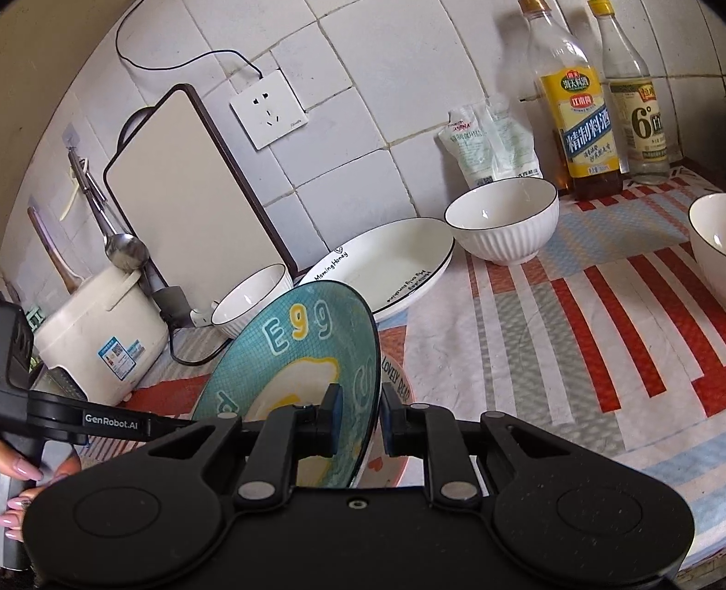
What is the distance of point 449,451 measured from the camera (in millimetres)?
70

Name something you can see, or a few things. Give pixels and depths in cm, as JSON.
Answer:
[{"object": "egg plate", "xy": [293, 360], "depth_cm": 21.8}]

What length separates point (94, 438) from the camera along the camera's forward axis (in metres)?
0.438

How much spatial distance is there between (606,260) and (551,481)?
281 millimetres

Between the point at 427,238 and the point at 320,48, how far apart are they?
28.9cm

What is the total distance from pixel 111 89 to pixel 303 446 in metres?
0.666

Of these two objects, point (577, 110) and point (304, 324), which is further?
point (577, 110)

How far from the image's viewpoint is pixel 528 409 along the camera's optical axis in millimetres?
189

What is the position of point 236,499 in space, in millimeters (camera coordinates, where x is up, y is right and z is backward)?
(-37, -23, -51)

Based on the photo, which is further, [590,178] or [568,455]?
[590,178]

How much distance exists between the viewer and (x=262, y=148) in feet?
1.483

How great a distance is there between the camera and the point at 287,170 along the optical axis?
0.469 m

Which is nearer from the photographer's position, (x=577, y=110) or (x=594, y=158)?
(x=577, y=110)

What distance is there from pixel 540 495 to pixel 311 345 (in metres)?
0.175

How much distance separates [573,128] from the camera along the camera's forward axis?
0.303m

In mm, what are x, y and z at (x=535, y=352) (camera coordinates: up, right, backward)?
(-39, 125, -222)

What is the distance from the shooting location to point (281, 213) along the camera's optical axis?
0.510 metres

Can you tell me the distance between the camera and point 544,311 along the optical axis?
0.249 metres
